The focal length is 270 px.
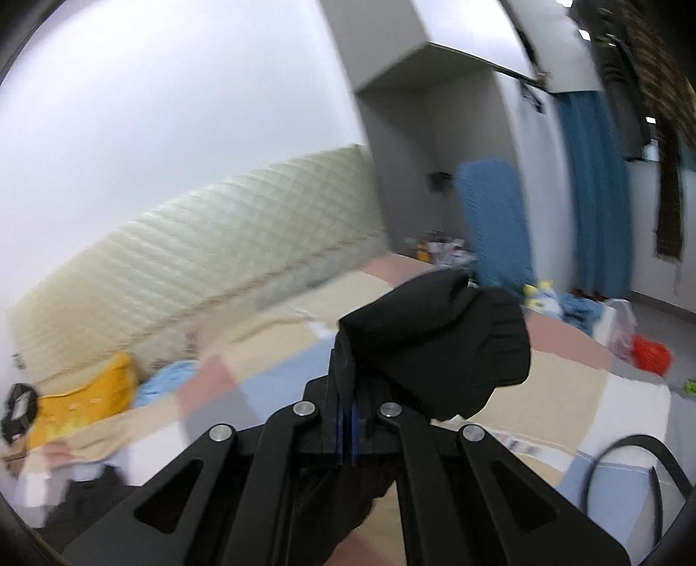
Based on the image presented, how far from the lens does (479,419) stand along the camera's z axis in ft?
1.120

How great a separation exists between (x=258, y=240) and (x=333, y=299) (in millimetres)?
344

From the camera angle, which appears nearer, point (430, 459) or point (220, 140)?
point (430, 459)

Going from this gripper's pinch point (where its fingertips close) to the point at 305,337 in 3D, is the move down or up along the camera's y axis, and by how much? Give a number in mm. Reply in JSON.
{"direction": "down", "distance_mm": 81}

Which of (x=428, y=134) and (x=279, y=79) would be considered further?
(x=428, y=134)

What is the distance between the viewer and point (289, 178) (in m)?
0.830

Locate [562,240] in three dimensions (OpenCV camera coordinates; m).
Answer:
(1.084, -0.230, 0.992)

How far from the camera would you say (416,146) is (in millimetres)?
1016

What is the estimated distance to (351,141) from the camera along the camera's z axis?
0.978 meters

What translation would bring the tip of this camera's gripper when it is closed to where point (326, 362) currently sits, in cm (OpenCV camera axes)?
(-4.1, 12.5, 42.7)

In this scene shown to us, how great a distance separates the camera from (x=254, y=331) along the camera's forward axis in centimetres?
62.5

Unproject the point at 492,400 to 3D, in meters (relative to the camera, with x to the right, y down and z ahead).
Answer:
(0.242, 0.187, 0.361)

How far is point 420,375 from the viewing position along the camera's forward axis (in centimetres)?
9.7

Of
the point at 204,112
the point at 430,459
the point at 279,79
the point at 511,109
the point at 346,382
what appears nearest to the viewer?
the point at 430,459

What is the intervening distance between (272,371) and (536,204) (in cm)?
106.9

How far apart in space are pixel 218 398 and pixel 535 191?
1.224m

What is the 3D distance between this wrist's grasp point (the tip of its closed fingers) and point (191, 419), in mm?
550

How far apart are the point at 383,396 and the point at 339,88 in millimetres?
1168

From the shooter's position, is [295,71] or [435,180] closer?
[295,71]

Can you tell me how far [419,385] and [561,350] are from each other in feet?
1.648

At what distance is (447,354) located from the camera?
3.82 inches

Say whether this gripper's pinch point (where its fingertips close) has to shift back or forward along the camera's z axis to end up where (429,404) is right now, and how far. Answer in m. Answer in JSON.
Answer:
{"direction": "back", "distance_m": 0.034}

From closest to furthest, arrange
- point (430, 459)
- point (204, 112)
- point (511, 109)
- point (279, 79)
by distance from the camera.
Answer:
point (430, 459), point (511, 109), point (204, 112), point (279, 79)

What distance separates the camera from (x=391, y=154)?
0.981 m

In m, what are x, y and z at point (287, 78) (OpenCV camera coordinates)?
(-0.227, -0.831, 0.817)

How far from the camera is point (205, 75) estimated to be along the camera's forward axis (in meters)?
0.679

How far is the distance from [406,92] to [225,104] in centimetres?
75.4
